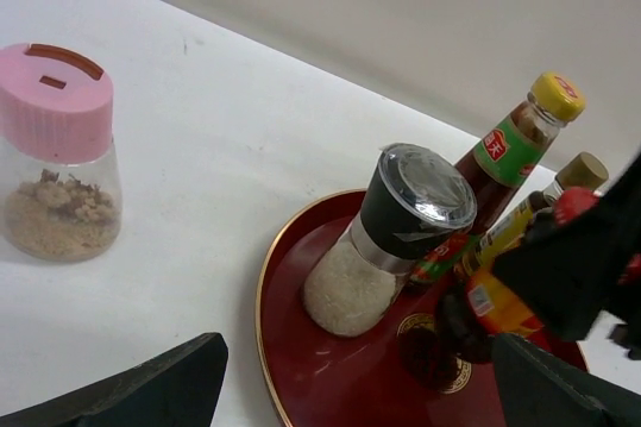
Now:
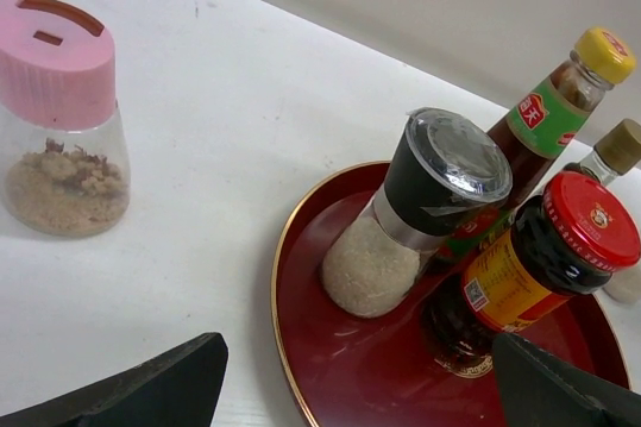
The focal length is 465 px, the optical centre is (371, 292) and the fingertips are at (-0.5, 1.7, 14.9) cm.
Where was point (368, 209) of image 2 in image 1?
[346, 235]
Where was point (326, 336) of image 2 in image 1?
[308, 354]
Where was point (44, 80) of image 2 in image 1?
[48, 120]
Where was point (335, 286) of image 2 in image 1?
[316, 306]
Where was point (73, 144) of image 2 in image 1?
[67, 174]
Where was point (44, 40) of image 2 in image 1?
[48, 84]
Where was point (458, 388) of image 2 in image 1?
[437, 403]
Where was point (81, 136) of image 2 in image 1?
[78, 169]
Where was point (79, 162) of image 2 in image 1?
[72, 191]
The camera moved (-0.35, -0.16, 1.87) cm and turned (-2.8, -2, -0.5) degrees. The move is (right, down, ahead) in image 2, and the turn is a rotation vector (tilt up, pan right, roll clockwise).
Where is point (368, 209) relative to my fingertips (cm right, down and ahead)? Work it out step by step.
Match in image 1: (346, 235)
Lens distortion: small
Without the rotation = (346, 235) rotated by (2.8, 2, 0.5) degrees = (363, 212)
Shift in x = 363 - 368 = -5 px, too small to triangulate
Estimated depth ≈ 27.1 cm
Right of the camera = (x - centre x) × depth / focal length = (368 - 371) × 27.1 / 465 = -0.2 cm
Down from the camera = (y - centre y) × depth / focal length = (209 - 292) × 27.1 / 465 = -4.8 cm
From the fingertips = (right, down, depth) - fingertips = (-0.2, -4.8, 27.1) - (-0.5, 1.7, 14.9) = (0.3, -6.5, 12.2) cm
Between the fingers? no
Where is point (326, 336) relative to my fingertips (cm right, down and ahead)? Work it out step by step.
Match in image 1: (308, 354)
Lens distortion: small
Without the rotation = (308, 354) rotated by (2.8, 2, 0.5) degrees = (324, 330)
Shift in y = 330 - 336 = -6 px, too small to triangulate
Estimated depth ≈ 29.8 cm
Right of the camera = (x - centre x) × depth / focal length = (326 - 371) × 29.8 / 465 = -2.9 cm
Down from the camera = (y - centre y) × depth / focal length = (336 - 292) × 29.8 / 465 = 2.8 cm
From the fingertips = (right, down, depth) - fingertips = (-2.9, 2.8, 29.8) - (-0.5, 1.7, 14.9) = (-2.4, 1.1, 14.9) cm
Between the fingers? no
